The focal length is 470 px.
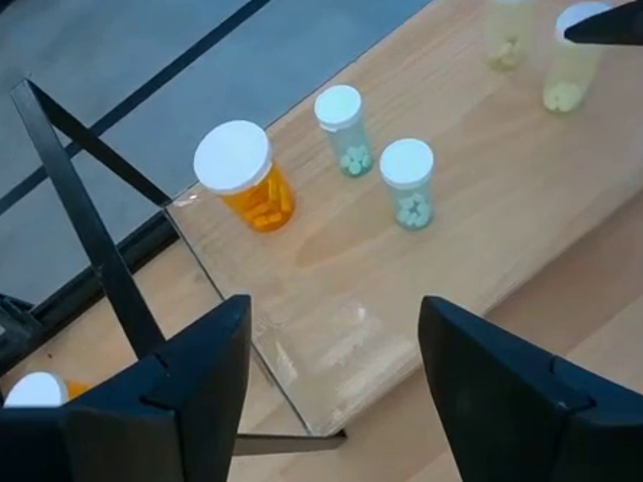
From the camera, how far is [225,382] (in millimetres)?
81

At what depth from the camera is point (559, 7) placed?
32.5 centimetres

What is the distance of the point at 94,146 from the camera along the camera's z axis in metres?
0.28

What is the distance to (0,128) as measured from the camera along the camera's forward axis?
6.385 ft

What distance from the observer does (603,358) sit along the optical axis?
0.912 ft

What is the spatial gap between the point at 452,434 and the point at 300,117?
0.28m

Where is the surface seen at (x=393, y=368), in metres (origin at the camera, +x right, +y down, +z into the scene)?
(0.039, 0.070, 0.260)

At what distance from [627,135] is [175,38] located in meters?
1.95

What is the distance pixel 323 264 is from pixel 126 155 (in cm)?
159.7

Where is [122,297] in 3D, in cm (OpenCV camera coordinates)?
(-7.1, 2.0, 16.2)

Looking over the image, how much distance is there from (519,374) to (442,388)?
0.086 feet

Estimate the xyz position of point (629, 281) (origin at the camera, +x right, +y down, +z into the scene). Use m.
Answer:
(0.184, 0.024, 0.291)

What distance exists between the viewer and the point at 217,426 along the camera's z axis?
0.08 meters

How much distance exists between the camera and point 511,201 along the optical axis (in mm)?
281

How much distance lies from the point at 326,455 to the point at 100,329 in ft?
0.67

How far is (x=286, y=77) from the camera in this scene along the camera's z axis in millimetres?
1656

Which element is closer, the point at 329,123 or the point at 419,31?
the point at 329,123

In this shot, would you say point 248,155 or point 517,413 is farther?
point 248,155

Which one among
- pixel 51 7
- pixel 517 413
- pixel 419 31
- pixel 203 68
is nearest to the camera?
pixel 517 413

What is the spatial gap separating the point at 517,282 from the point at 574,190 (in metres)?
0.07

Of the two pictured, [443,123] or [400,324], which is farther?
[443,123]

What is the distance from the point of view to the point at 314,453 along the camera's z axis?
293 mm

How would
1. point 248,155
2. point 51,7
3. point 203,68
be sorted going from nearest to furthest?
point 248,155 < point 203,68 < point 51,7
